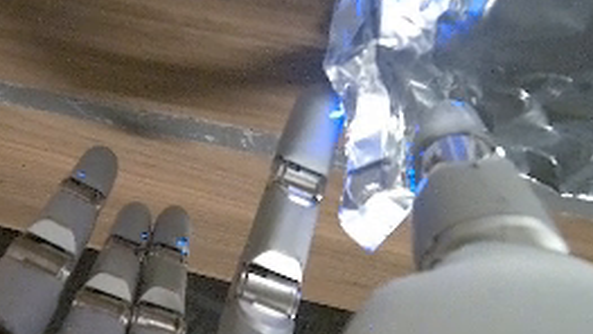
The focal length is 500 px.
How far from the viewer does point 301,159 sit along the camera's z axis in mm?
129

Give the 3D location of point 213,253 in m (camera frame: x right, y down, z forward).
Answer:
(-0.062, 0.059, 0.366)

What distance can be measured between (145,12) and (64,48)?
0.042 metres

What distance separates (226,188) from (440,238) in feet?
0.593

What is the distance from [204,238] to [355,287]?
11.6 centimetres

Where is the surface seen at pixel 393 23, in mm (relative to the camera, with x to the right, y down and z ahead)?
(21, -30, 135)

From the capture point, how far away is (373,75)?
134 mm

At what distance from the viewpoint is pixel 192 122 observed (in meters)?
0.204

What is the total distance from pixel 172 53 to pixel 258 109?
37 mm

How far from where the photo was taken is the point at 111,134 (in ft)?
0.735

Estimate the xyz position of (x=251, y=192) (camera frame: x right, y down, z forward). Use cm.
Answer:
(-2.3, 1.2, 25.6)

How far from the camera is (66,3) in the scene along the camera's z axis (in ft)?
0.499

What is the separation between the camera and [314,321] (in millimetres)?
439

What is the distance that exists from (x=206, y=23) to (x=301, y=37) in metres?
0.027

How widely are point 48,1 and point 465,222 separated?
0.134 meters

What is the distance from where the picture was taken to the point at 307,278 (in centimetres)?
37.4

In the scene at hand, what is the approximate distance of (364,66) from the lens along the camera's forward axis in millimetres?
133

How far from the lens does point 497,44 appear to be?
0.460 feet
